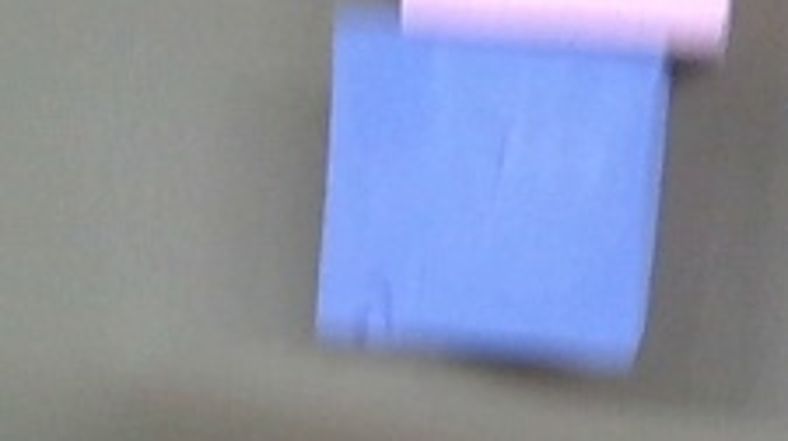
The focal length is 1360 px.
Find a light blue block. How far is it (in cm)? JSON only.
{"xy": [495, 169], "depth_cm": 25.4}
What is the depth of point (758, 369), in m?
0.311
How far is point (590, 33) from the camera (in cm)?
24.5
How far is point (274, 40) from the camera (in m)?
0.316
